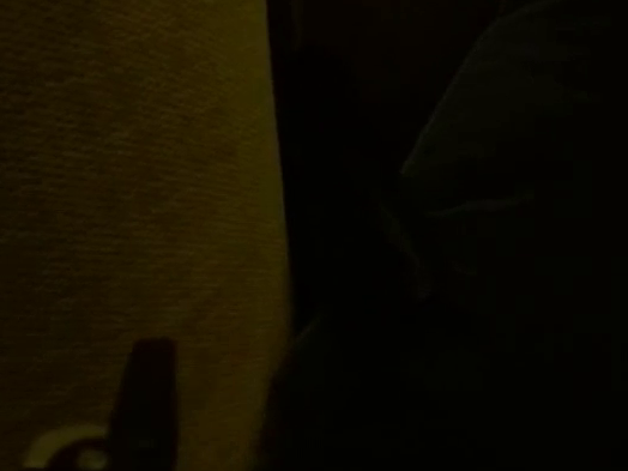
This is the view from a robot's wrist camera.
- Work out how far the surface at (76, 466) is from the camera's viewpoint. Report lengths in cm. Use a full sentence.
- From where the picture was taken, the surface at (76, 466) is about 10.8 cm away.
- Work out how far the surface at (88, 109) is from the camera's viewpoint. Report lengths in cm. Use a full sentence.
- From where the picture was taken, the surface at (88, 109) is about 26.4 cm away.
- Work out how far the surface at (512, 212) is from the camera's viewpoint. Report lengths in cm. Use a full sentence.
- From where the picture was taken, the surface at (512, 212) is about 37.8 cm away.
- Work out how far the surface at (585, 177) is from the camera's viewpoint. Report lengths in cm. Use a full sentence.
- From where the picture was taken, the surface at (585, 177) is about 37.8 cm away.
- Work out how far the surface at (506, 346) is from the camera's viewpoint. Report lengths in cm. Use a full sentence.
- From where the picture was taken, the surface at (506, 346) is about 34.8 cm away.
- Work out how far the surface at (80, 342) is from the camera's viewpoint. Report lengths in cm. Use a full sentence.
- From where the picture was taken, the surface at (80, 342) is about 27.4 cm away.
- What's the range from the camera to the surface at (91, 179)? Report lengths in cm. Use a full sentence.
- Seen from the camera, the surface at (91, 179) lies at a depth of 26.7 cm.
